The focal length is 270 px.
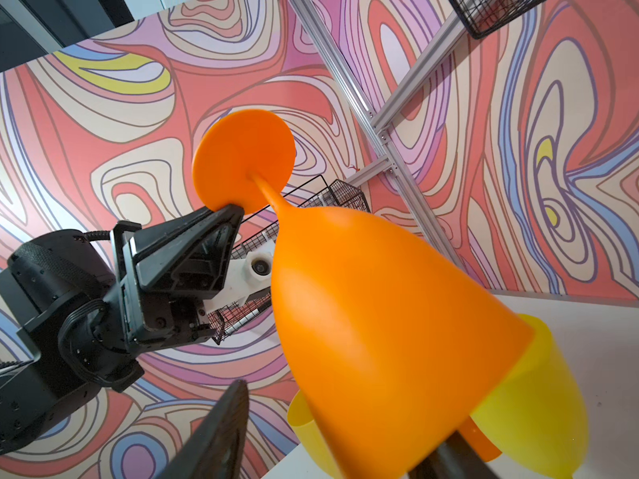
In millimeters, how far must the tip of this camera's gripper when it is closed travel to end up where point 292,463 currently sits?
528

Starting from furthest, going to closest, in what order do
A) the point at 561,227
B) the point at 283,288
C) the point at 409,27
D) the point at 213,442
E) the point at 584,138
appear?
the point at 409,27, the point at 561,227, the point at 584,138, the point at 283,288, the point at 213,442

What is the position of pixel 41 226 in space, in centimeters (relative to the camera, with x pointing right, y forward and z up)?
(-56.8, 54.5, 2.6)

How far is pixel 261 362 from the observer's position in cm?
60.5

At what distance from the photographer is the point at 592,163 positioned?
1.220 feet

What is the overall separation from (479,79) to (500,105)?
0.180 ft

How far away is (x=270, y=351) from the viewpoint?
2.007 ft

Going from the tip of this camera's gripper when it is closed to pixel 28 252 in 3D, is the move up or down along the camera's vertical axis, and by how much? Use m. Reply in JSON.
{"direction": "up", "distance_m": 0.041}

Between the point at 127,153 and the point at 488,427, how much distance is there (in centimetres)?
74.0

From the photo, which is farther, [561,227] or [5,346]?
[5,346]

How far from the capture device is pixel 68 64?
22.90 inches

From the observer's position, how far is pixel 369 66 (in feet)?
2.092

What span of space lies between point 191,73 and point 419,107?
20.95 inches

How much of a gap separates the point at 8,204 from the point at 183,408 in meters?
0.528

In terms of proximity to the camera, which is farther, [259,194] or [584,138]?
[584,138]

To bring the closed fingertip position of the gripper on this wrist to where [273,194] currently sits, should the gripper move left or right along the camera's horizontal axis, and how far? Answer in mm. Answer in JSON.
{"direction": "left", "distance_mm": 27}

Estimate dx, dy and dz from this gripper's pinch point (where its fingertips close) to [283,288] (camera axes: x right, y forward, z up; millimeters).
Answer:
(-13, 15, 32)

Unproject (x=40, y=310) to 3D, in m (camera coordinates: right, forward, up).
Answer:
(-0.233, 0.223, -0.056)

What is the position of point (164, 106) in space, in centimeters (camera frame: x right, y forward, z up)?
(-35.7, 61.6, 28.6)

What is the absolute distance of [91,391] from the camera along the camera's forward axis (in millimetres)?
253

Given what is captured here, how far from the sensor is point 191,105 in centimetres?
62.9

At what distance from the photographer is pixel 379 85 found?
0.640m

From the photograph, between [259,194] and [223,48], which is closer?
[259,194]

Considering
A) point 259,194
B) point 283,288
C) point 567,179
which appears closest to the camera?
point 283,288

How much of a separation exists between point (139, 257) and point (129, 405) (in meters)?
0.532

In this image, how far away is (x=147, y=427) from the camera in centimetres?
54.4

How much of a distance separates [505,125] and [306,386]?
20.59 inches
